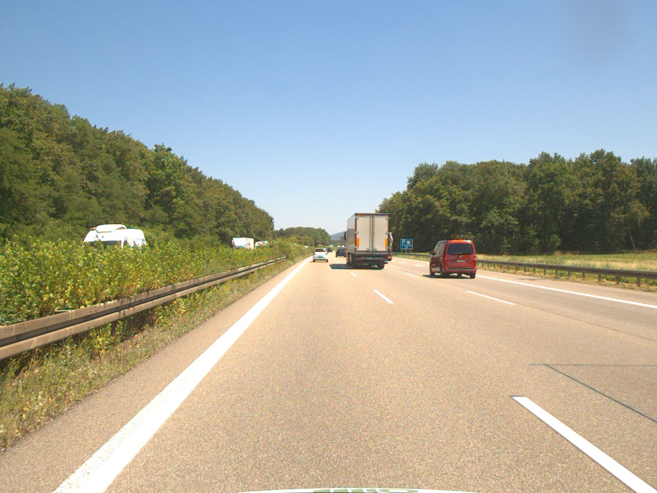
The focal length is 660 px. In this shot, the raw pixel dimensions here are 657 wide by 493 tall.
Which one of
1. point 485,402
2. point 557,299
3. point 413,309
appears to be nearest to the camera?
point 485,402

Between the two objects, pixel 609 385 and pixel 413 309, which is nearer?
pixel 609 385

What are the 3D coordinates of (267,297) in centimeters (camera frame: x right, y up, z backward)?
(-184, -146, -1995)

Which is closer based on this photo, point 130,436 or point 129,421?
point 130,436

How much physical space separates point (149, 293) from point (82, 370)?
4909 mm

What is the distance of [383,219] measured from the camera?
4824 centimetres

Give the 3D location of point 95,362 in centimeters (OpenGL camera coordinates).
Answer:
(-269, -128, -764)

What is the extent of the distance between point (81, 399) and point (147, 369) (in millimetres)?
1632

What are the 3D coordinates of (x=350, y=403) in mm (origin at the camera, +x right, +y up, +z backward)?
(211, -1470, -6534)

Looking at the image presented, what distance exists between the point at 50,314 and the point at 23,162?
59.2m

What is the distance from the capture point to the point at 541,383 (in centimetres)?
758

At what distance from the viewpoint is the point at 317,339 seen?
1115 cm

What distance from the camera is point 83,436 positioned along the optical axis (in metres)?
5.31

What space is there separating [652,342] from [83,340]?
9.18m

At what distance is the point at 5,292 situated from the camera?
7.84m

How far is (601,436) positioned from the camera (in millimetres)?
5436

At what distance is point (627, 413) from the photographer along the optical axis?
6.25 metres

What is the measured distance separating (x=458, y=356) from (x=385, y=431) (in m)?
4.13

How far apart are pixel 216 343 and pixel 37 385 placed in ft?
12.2

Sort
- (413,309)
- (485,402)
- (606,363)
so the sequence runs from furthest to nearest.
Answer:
(413,309) → (606,363) → (485,402)

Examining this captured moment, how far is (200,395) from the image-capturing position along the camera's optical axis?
6834 mm

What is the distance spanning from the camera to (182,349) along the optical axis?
984 centimetres

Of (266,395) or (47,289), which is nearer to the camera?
(266,395)
